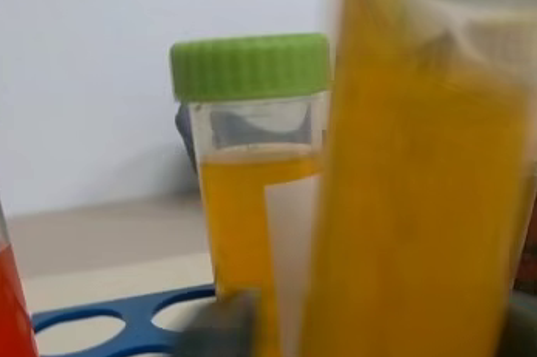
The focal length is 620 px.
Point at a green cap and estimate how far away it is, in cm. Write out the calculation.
Location: (274, 67)
Edge pixels: (248, 38), (252, 100)
Apparent span = sqrt((252 - 248)**2 + (100 - 38)**2) = 62 px
True span ~ 1.3 cm
Depth = focal length * true span / apparent span = 620 * 1.3 / 62 = 13.0 cm
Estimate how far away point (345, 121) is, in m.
0.079
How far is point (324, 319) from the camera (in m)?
0.088
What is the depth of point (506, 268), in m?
0.087
